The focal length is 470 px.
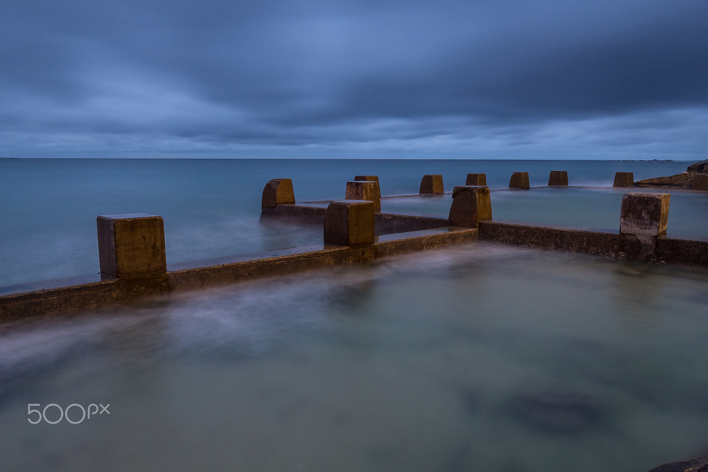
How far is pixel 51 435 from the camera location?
2699 millimetres

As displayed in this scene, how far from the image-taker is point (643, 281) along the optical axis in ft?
19.9

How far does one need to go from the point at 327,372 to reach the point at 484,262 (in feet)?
14.2

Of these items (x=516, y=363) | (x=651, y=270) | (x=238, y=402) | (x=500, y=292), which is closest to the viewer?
(x=238, y=402)

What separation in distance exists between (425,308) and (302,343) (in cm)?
157

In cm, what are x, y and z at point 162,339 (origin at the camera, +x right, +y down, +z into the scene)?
(-162, 88, 395)

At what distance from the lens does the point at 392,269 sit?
658cm

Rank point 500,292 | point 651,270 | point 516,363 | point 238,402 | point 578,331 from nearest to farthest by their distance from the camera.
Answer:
point 238,402, point 516,363, point 578,331, point 500,292, point 651,270

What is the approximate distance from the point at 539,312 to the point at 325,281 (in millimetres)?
2515

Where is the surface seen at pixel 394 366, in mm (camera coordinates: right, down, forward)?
(308, 997, 3549)

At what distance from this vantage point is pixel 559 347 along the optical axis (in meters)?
3.90

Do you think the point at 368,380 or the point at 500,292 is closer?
the point at 368,380

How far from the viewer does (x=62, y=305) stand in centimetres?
444

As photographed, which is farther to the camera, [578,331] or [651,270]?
[651,270]

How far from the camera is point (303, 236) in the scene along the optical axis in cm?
1165

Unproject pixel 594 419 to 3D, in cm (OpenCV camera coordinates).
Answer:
(148, 113, 287)

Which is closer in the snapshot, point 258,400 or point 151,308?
point 258,400

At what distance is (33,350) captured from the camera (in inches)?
145

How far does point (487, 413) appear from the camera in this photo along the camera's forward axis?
116 inches

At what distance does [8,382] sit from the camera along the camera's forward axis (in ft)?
10.6

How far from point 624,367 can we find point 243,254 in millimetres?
4527

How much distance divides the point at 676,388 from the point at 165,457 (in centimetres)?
336

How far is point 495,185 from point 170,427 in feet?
156
